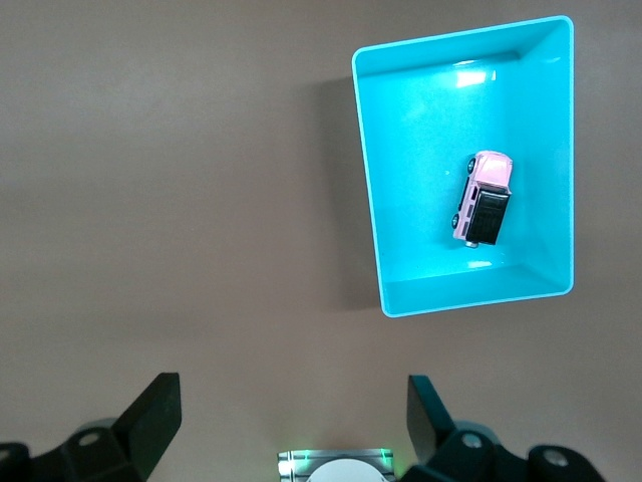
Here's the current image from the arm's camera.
If a report wrongly lists one of the turquoise bin near (442, 97) or the toy near (477, 220) as the smaller, which one does it list? The turquoise bin.
If the toy near (477, 220) and the turquoise bin near (442, 97) were each laid flat in a case, which would need the longer case, the toy near (477, 220) or the turquoise bin near (442, 97)? The turquoise bin.
Is the turquoise bin near (442, 97) lost if only the right half of the frame is kept? No.
